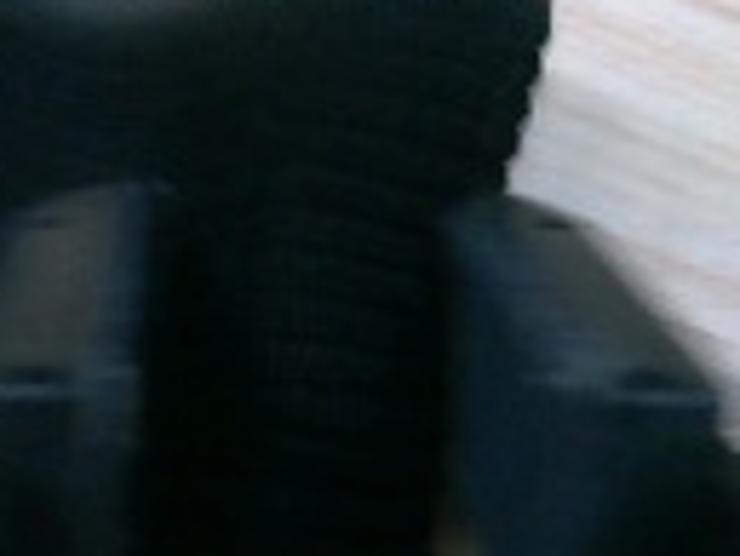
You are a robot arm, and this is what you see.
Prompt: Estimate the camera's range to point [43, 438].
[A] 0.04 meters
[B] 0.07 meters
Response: B

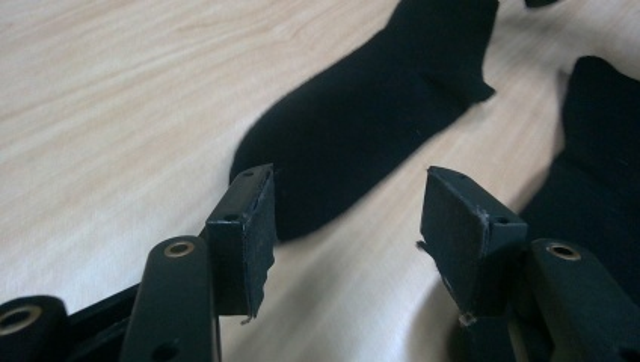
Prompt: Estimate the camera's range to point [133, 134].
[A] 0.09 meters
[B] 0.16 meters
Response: B

